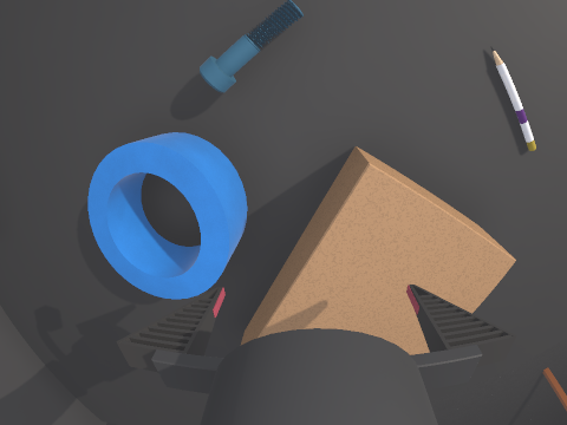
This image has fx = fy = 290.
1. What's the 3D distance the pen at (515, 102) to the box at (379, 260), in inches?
Around 6.3 inches.
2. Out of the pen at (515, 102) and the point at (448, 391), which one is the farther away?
The point at (448, 391).
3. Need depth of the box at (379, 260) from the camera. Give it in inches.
Around 6.2 inches.
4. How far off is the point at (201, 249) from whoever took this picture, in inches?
Around 7.1 inches.
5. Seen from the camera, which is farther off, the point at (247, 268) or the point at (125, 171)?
The point at (247, 268).
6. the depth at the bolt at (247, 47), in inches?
Around 6.3 inches.
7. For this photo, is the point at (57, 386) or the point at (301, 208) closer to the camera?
The point at (301, 208).
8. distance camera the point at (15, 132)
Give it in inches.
Around 8.8 inches.
